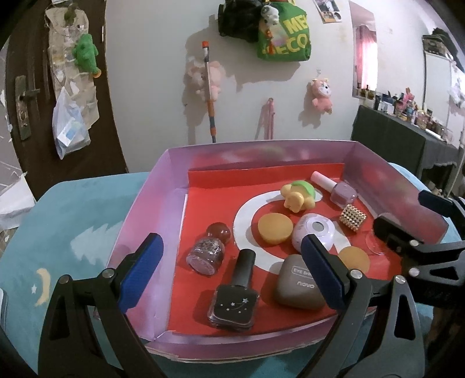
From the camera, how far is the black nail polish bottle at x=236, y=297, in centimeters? 11.3 cm
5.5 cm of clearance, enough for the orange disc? yep
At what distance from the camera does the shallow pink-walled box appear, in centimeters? 16.7 cm
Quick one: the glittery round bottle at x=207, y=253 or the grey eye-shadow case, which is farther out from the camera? the glittery round bottle
